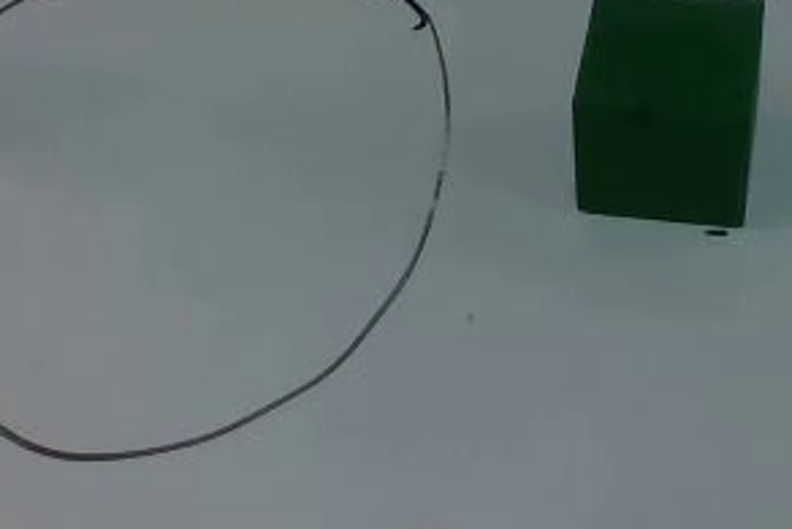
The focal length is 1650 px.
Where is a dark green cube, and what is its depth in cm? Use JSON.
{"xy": [668, 104], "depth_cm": 45.1}
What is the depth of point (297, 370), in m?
0.463
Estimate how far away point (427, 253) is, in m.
0.488
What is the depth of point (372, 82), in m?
0.538
